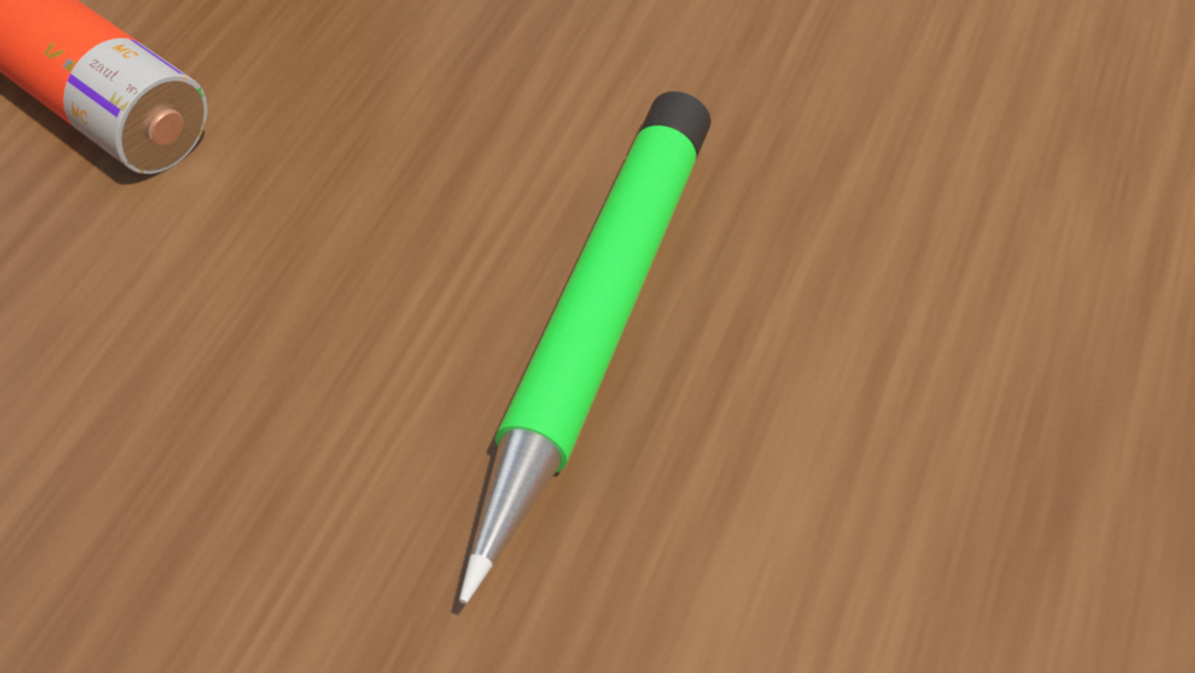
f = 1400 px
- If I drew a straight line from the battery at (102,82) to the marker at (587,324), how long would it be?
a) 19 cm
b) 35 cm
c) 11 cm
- c
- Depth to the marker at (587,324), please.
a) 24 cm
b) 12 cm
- a
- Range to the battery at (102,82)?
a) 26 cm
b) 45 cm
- a
